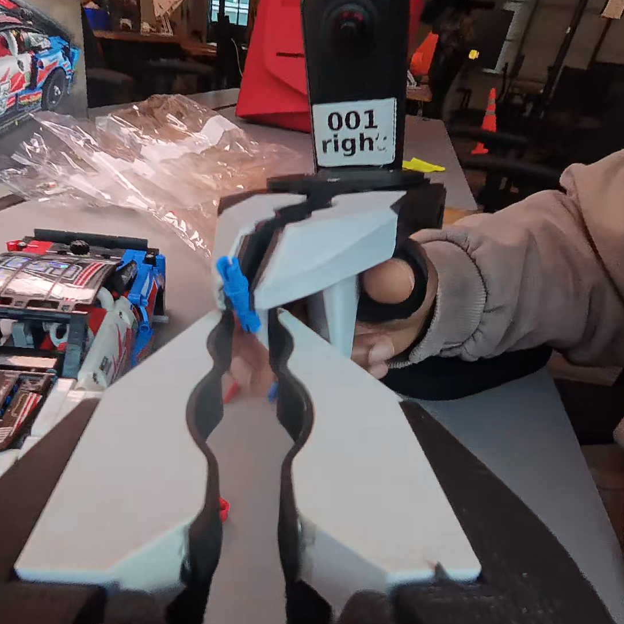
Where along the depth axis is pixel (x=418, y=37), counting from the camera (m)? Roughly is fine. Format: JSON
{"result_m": 3.97}
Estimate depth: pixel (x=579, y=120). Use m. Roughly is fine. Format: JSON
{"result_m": 4.32}
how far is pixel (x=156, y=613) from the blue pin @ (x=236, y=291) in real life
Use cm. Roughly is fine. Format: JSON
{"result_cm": 7}
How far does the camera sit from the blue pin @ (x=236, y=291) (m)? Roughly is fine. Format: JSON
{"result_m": 0.11}
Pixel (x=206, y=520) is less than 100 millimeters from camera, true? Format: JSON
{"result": true}
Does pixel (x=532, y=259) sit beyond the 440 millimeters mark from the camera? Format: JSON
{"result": false}
